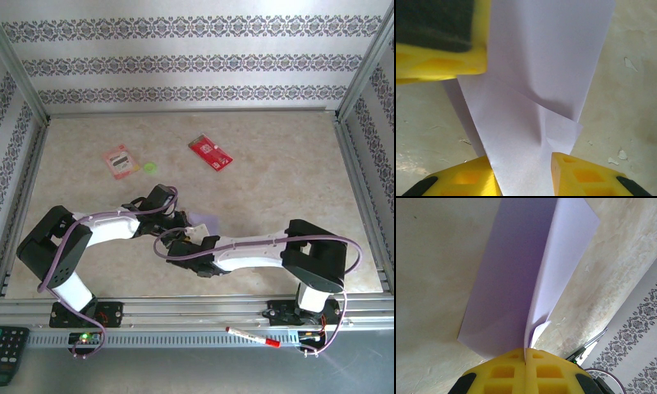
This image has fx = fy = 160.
Relative to the jaws, the side-to-side position of the sheet at <514, 279> is 0.7 cm left.
The sheet at <514, 279> sits 9.8 cm from the camera.
Aligning the fingers with the sheet at <514, 279>, as seen in the wrist camera, takes a vertical move of 3.9 cm up.
